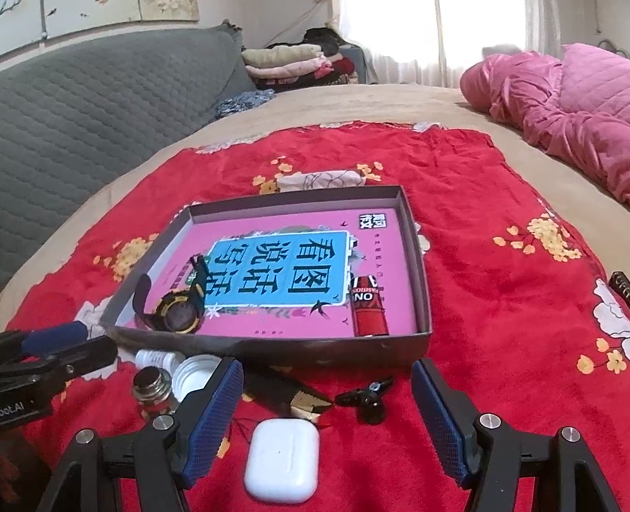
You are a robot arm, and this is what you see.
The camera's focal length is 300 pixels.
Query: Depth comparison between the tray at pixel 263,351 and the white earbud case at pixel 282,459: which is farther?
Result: the tray
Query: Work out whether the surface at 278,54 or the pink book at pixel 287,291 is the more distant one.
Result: the surface at 278,54
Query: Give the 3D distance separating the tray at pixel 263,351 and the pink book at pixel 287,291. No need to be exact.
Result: 8 centimeters
